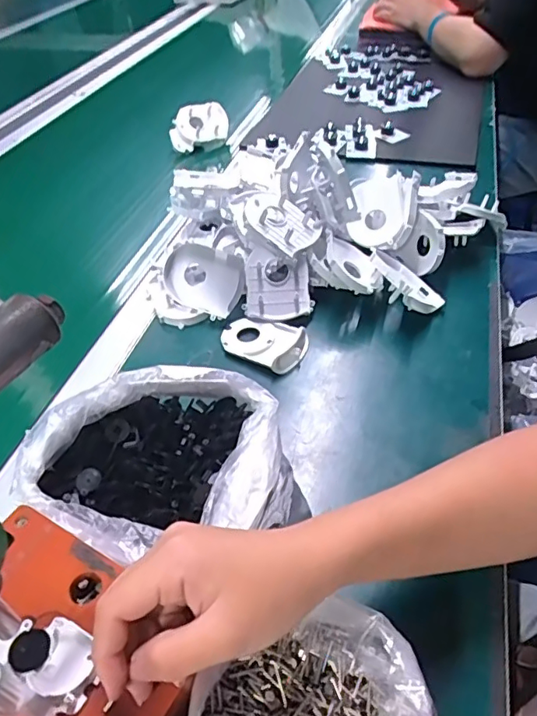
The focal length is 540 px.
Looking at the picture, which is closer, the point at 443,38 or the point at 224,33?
the point at 443,38

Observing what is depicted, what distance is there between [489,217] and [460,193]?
43mm

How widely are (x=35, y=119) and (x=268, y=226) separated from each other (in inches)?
27.77

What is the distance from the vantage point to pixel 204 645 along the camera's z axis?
0.777ft

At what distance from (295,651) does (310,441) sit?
0.604 feet

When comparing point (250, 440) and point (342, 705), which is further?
point (250, 440)

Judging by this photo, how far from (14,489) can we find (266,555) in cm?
19.4

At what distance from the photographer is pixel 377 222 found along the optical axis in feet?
2.000

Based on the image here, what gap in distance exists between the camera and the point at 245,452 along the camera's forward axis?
0.394 metres

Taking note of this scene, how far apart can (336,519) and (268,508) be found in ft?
0.271

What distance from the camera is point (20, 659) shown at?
273 millimetres

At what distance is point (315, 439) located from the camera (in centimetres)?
45.4

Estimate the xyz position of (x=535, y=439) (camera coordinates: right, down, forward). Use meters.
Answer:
(0.174, 0.053, 0.354)

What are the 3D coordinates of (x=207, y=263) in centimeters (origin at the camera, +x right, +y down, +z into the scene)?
(-6.3, -9.7, 55.8)

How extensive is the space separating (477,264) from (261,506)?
403 millimetres

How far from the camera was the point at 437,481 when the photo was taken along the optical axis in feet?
1.065

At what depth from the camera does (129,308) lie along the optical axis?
608 millimetres

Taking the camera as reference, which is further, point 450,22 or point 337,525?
point 450,22

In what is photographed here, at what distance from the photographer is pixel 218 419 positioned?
45.5cm

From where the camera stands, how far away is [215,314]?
0.556 metres

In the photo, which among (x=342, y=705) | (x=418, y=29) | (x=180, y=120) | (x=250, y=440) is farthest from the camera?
(x=418, y=29)

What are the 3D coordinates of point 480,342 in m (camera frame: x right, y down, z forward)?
(0.203, -0.015, 0.519)

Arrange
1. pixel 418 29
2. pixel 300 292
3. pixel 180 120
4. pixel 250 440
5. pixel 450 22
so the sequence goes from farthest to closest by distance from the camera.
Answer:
pixel 418 29
pixel 450 22
pixel 180 120
pixel 300 292
pixel 250 440
